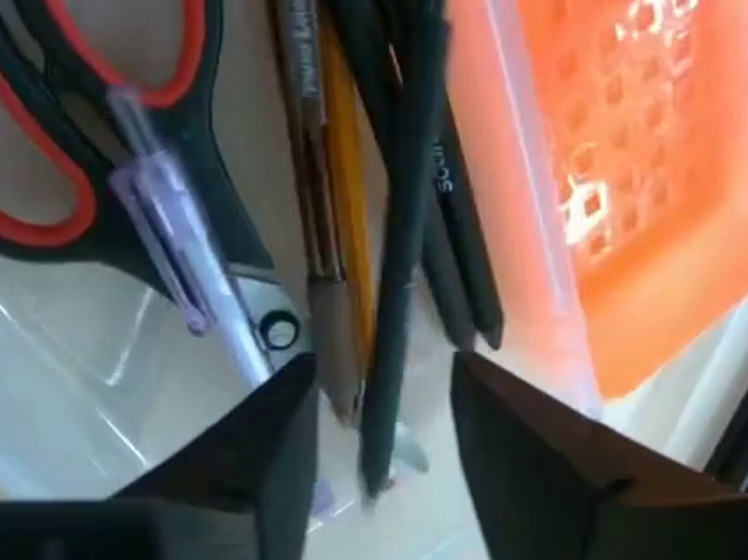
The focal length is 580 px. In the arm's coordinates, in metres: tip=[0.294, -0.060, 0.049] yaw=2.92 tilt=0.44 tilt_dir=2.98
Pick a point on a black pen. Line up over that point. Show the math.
Black pen: at (398, 272)
Going straight down, the gripper lands at: (314, 311)
Offset right in the picture ≈ 0.018 m
Offset up in the picture ≈ 0.010 m
Picture right, in the arm's axes = (cos(yaw), sin(yaw)) = (cos(2.92), sin(2.92)) = (-0.976, 0.220)
Picture up, in the arm's axes = (-sin(yaw), cos(yaw)) = (-0.220, -0.976)
Move = offset right × picture right + offset up × picture up = 0.018 × (-0.976, 0.220) + 0.010 × (-0.220, -0.976) = (-0.020, -0.006) m
Target = tip + move = (0.294, -0.060) + (-0.020, -0.006) = (0.274, -0.066) m
Distance to move = √((-0.020)² + (-0.006)²) = 0.021 m
Lined up before the move (within 0.02 m)? 0.021 ≥ 0.02, so no
